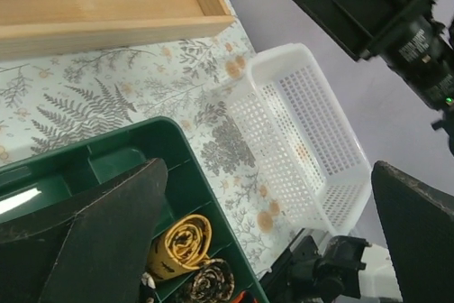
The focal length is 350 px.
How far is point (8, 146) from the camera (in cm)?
37.0
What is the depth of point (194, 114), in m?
0.591
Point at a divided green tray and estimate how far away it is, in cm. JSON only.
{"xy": [63, 172], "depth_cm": 38.8}
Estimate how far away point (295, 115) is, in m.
0.810
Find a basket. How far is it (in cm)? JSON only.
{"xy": [287, 114], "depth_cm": 80.4}
